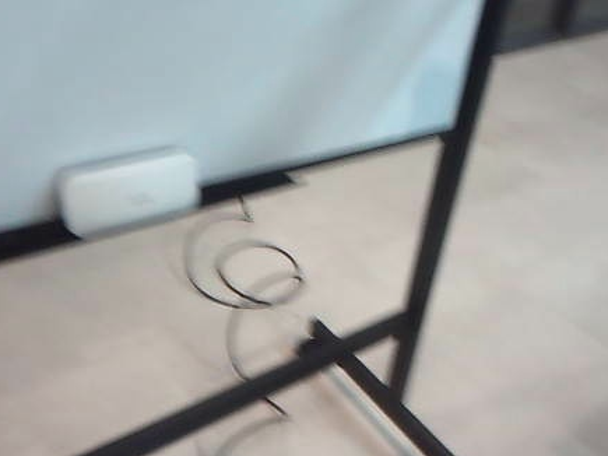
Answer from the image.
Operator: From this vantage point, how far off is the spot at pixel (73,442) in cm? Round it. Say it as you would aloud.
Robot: One hundred twenty centimetres
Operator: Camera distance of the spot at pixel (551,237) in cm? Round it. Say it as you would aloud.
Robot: One hundred ninety-four centimetres
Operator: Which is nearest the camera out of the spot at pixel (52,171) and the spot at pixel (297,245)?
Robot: The spot at pixel (52,171)
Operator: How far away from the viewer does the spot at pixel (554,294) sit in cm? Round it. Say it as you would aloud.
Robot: One hundred seventy-one centimetres
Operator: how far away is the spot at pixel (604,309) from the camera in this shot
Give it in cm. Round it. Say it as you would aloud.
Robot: One hundred sixty-seven centimetres
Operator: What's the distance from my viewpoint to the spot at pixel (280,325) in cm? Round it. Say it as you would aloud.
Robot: One hundred fifty-one centimetres
